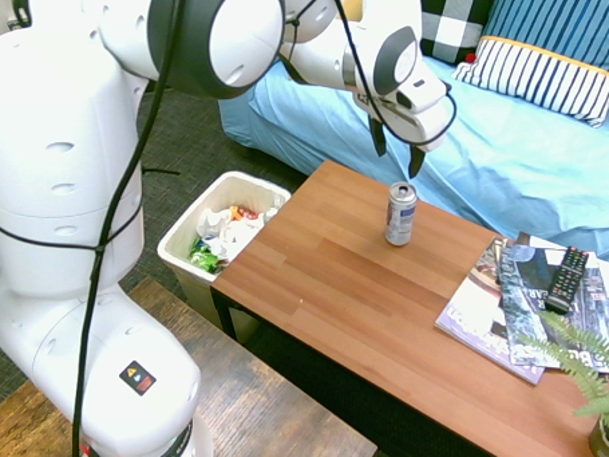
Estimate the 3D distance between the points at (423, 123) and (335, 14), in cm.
32.3
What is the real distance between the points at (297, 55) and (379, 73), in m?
0.116
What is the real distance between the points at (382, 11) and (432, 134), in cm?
20.9
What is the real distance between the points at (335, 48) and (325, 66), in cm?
2.7
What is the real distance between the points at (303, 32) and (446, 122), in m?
0.376
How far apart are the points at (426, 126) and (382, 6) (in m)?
0.193
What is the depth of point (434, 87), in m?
0.792
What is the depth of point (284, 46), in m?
0.680
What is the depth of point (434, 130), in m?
0.811
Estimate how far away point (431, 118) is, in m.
0.800
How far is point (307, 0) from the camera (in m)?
0.486
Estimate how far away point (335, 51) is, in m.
0.705
